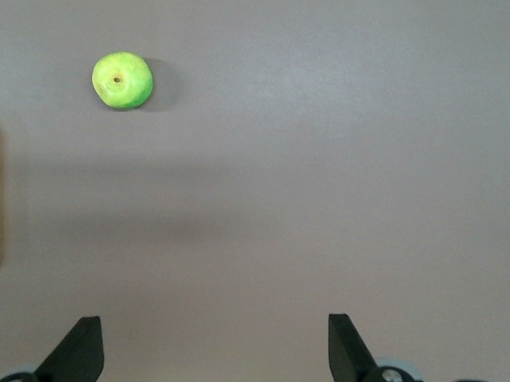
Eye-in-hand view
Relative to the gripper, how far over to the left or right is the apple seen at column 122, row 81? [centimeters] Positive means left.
+15.0
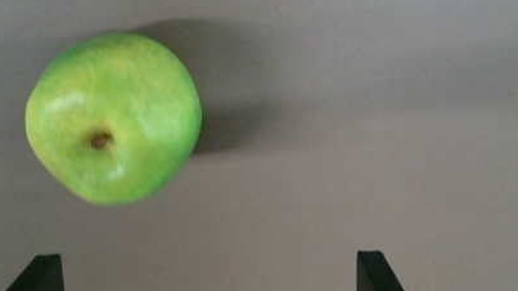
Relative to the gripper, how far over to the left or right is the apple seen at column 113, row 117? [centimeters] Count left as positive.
+4.6
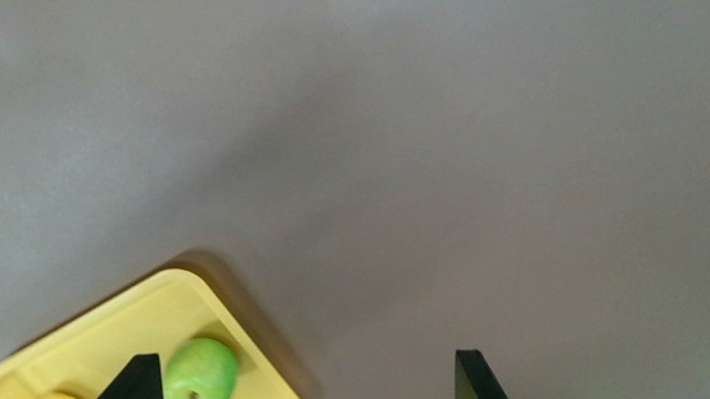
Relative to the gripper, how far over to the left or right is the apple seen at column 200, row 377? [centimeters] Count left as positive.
+13.7
